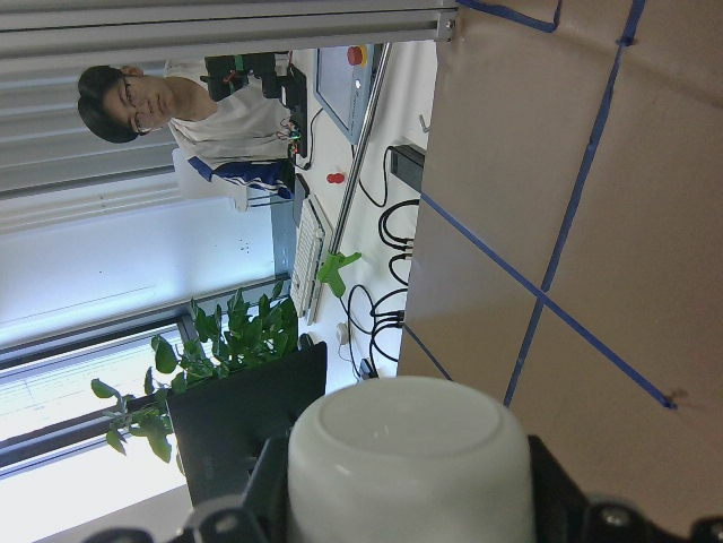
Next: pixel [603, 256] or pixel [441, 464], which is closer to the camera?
Pixel [441, 464].

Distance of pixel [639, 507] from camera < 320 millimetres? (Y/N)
N.

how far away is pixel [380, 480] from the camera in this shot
109 millimetres.

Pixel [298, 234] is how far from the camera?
1401 millimetres.

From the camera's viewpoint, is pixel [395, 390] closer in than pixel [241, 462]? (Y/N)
Y.

